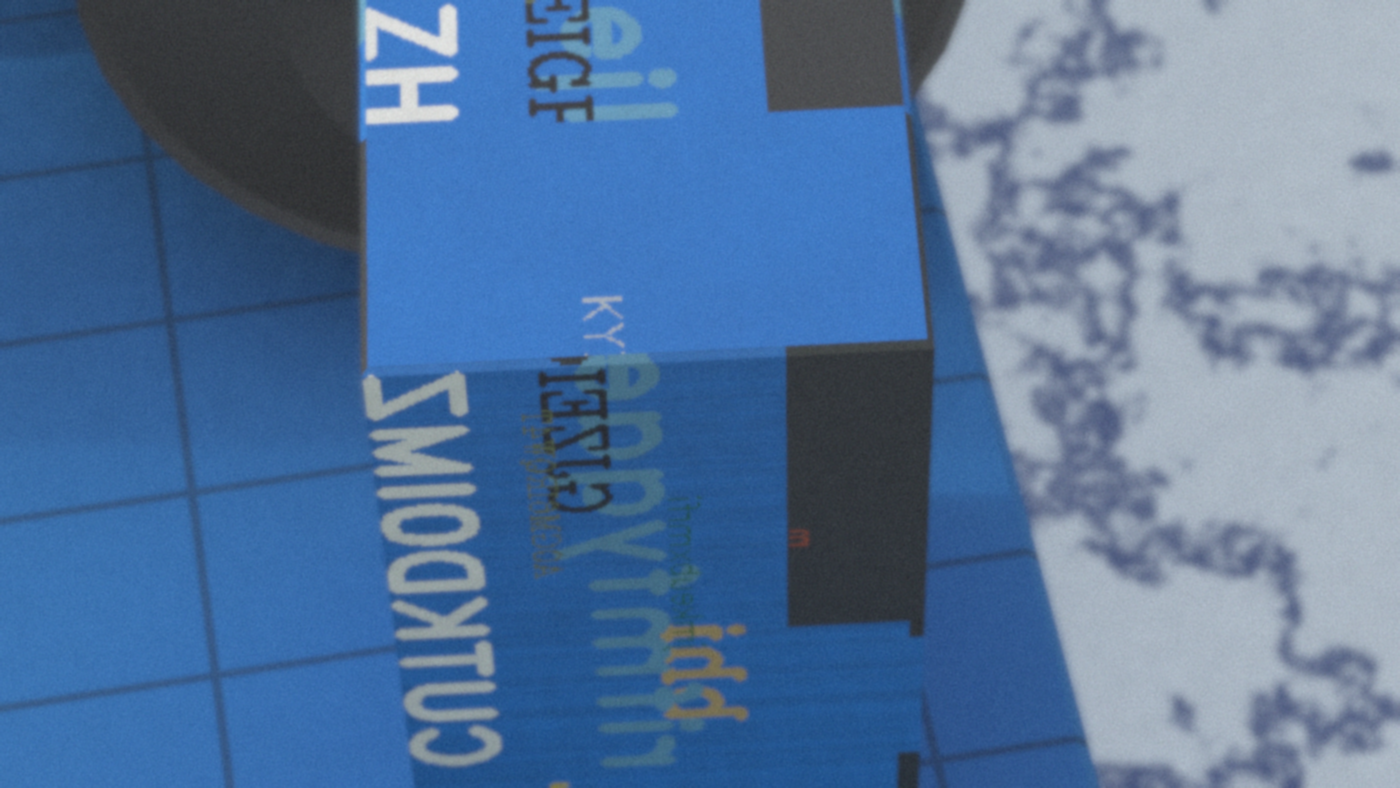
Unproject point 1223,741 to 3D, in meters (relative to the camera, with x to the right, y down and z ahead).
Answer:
(0.178, 0.118, 1.535)

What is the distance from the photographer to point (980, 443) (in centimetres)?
67.8

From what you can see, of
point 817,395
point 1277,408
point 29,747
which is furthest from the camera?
point 1277,408

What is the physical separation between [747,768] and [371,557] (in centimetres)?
12.9

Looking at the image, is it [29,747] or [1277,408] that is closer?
[29,747]

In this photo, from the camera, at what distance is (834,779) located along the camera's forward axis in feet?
1.824

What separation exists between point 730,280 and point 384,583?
0.602ft

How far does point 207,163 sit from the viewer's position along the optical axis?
0.685m

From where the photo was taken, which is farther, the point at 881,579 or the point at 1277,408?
the point at 1277,408

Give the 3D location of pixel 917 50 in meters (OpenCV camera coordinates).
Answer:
(0.034, -0.053, 0.697)

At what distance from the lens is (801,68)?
511 mm

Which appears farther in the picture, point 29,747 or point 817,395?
point 29,747

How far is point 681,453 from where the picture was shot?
501 mm

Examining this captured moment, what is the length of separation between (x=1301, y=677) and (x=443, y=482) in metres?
1.077

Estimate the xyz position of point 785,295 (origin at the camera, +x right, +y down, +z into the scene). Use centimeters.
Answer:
(0.9, -1.1, 49.1)

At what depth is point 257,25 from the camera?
2.373 ft

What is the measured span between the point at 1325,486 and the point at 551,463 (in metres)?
1.124

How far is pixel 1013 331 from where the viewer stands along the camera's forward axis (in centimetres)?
164.3

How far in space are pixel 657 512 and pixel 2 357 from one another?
210 mm

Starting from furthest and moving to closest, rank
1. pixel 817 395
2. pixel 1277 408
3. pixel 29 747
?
pixel 1277 408
pixel 29 747
pixel 817 395

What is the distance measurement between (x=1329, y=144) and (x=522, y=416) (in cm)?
123.1

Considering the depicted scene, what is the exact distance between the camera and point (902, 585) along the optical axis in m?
0.523

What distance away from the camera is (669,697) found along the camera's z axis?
0.540 metres
